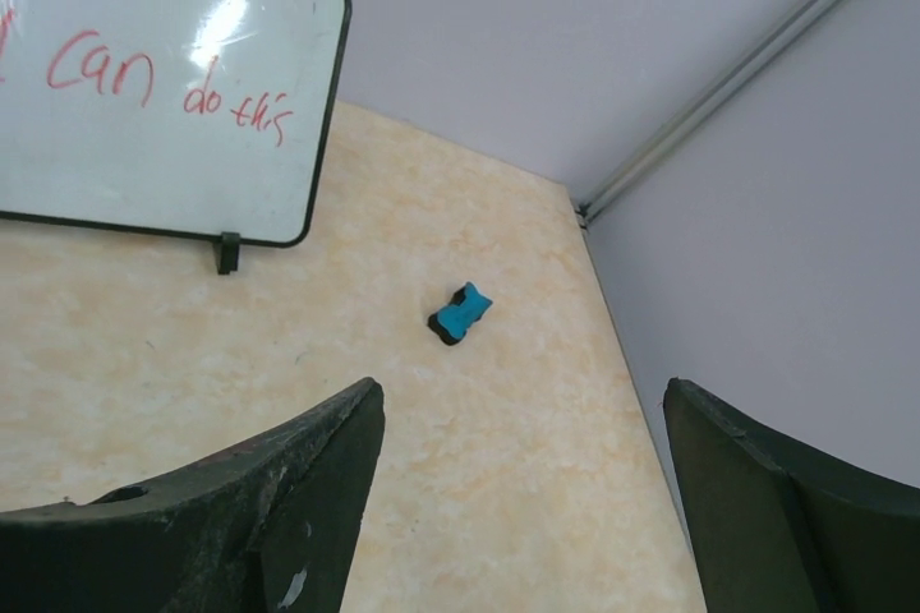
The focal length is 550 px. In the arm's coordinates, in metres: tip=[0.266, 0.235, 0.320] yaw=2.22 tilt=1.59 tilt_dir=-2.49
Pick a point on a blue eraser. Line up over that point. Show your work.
Blue eraser: at (452, 319)
Where the gripper would land: (233, 610)
Gap right in the picture: about 0.110 m
Gap up in the picture: about 0.272 m
Picture right, in the arm's axes = (cos(yaw), sin(yaw)) = (cos(2.22), sin(2.22)) = (-0.605, 0.797)
Picture up, in the arm's axes = (-sin(yaw), cos(yaw)) = (-0.797, -0.605)
Move = gap right * picture right + gap up * picture up = 0.110 * (-0.605, 0.797) + 0.272 * (-0.797, -0.605) = (-0.283, -0.077) m
New position = tip + move = (0.266, 0.235) + (-0.283, -0.077) = (-0.017, 0.158) m
Length of the move = sqrt((-0.283)^2 + (-0.077)^2) = 0.293 m
Already lined up (within 0.02 m)? 0.293 >= 0.02, so no
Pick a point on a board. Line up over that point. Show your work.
Board: at (168, 96)
Where the gripper would land: (233, 610)
Gap right in the picture: about -0.164 m
Gap up in the picture: about 0.269 m
Picture right, in the arm's axes = (cos(yaw), sin(yaw)) = (cos(2.22), sin(2.22)) = (-0.605, 0.797)
Picture up, in the arm's axes = (-sin(yaw), cos(yaw)) = (-0.797, -0.605)
Move = gap right * picture right + gap up * picture up = -0.164 * (-0.605, 0.797) + 0.269 * (-0.797, -0.605) = (-0.115, -0.293) m
New position = tip + move = (0.266, 0.235) + (-0.115, -0.293) = (0.151, -0.058) m
Length of the move = sqrt((-0.115)^2 + (-0.293)^2) = 0.315 m
Already lined up (within 0.02 m)? 0.315 >= 0.02, so no
